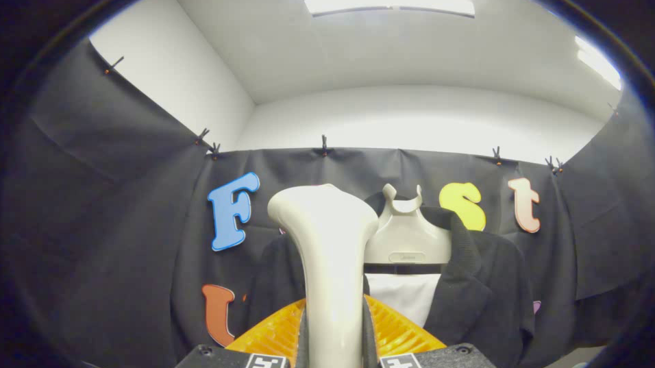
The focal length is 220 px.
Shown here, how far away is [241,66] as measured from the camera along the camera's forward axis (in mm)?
1763

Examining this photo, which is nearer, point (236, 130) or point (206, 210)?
point (206, 210)

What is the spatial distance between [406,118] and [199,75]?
1721 mm

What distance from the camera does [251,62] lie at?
1731mm

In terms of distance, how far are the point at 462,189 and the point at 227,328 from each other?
105.2 cm

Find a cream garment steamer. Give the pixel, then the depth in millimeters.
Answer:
(331,281), 111 millimeters

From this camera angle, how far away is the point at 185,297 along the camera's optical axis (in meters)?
0.612

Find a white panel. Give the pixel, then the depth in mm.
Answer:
[405, 299], 201 mm

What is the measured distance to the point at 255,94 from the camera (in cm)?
207.1

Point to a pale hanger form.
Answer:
[406,234]

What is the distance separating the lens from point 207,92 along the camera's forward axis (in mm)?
1555

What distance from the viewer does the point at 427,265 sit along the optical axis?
23.5 centimetres

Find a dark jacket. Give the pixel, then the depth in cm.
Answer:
[484,281], 19.2 cm

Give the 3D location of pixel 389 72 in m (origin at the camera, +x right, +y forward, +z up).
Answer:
(0.538, 1.773, 1.191)

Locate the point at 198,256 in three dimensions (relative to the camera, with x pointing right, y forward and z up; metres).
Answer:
(-0.508, 0.725, -0.301)

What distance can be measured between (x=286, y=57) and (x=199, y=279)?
201.8cm

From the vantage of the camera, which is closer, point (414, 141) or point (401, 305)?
point (401, 305)

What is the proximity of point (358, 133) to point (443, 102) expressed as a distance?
85.4 centimetres

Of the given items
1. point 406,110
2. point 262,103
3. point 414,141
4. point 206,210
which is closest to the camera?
point 206,210

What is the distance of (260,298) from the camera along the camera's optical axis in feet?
0.769

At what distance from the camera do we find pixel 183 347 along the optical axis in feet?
1.668
